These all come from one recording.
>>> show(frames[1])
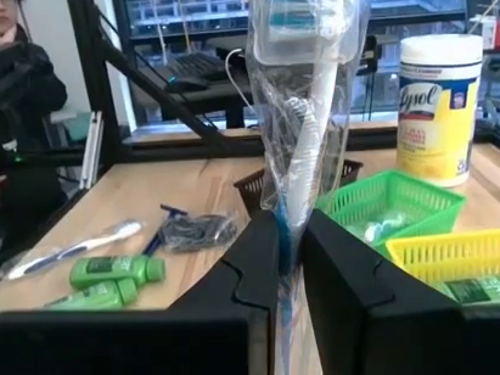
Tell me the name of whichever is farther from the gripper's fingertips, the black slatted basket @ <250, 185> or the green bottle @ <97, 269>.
the black slatted basket
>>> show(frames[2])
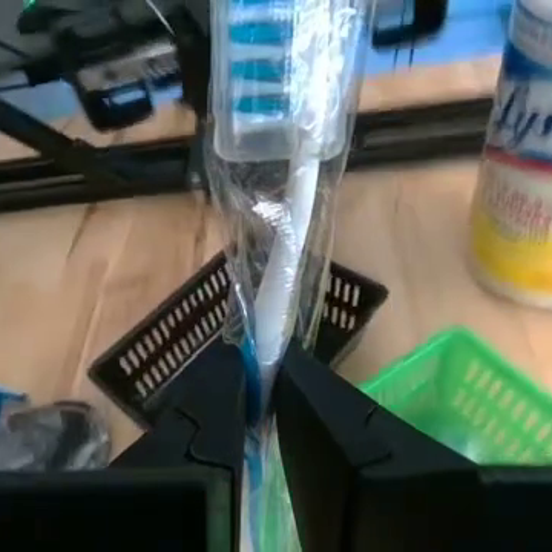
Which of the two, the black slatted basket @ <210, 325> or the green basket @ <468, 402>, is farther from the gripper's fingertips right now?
the black slatted basket
